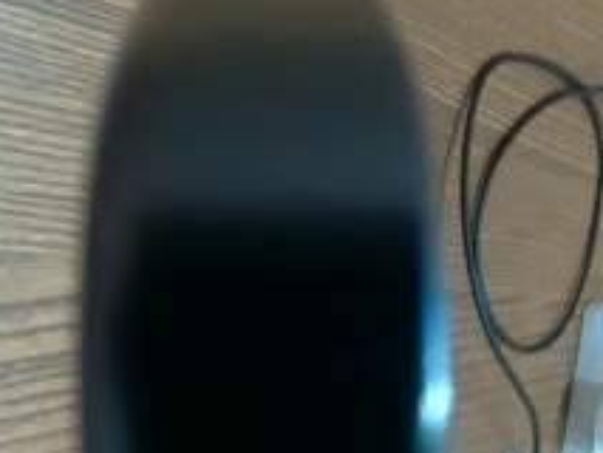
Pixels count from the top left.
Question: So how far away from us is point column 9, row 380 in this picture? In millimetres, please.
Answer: 323 millimetres

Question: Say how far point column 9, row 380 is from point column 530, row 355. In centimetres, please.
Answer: 37.7 centimetres

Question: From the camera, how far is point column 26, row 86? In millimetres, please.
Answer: 316 millimetres

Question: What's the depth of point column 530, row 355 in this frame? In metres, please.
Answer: 0.602 metres

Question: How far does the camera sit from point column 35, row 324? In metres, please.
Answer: 0.328 metres

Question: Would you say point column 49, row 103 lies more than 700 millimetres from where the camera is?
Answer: No

